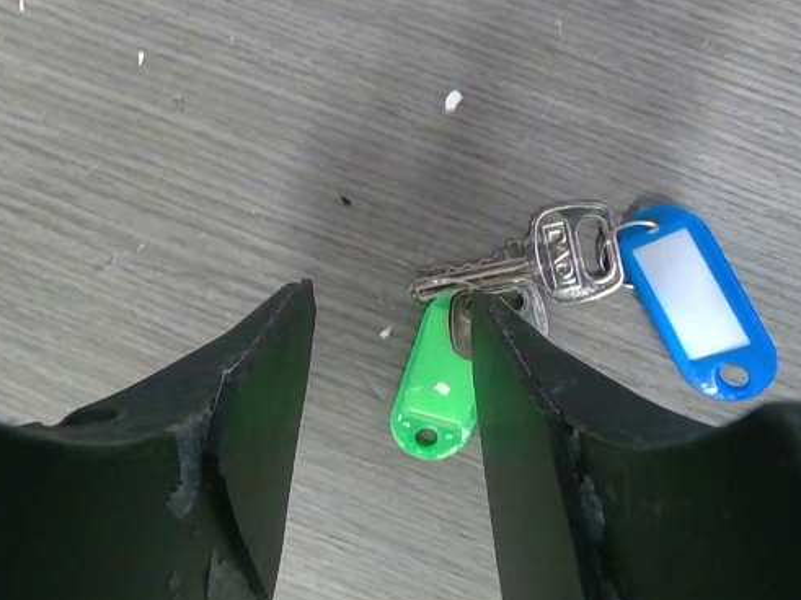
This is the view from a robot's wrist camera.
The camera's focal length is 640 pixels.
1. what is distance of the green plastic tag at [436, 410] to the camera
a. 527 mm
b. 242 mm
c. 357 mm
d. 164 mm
d
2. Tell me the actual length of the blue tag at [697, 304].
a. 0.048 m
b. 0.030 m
a
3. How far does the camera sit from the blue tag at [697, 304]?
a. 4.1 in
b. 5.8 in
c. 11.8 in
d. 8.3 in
b
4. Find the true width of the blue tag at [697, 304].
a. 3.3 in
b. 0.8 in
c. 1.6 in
b
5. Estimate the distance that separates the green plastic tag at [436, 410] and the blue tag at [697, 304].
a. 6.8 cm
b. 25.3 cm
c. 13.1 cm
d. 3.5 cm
a
